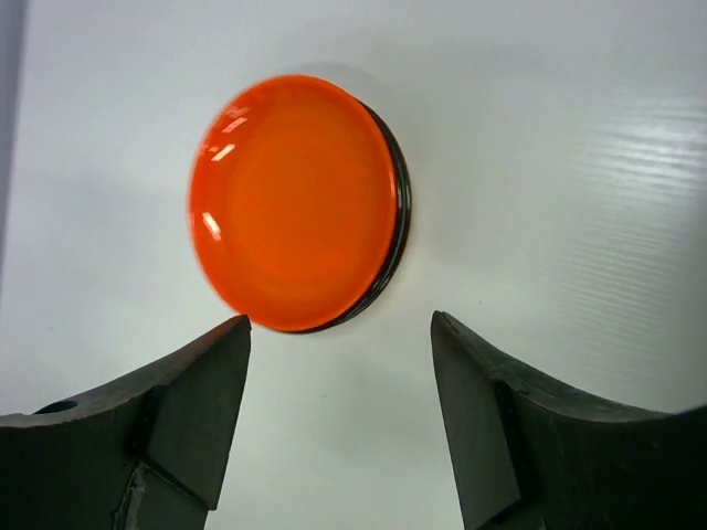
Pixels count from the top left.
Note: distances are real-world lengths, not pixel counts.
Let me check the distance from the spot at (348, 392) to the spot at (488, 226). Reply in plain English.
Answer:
The direct distance between the spot at (348, 392) and the spot at (488, 226) works out to 13.5cm.
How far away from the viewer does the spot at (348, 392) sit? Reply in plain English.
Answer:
Along the camera's viewing axis, the spot at (348, 392) is 28.0cm out.
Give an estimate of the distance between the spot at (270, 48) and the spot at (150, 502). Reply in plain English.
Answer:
The estimated distance from the spot at (150, 502) to the spot at (270, 48) is 30.4cm.
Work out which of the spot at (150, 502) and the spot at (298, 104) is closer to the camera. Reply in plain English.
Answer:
When the spot at (150, 502) and the spot at (298, 104) are compared by distance to the camera, the closer is the spot at (150, 502).
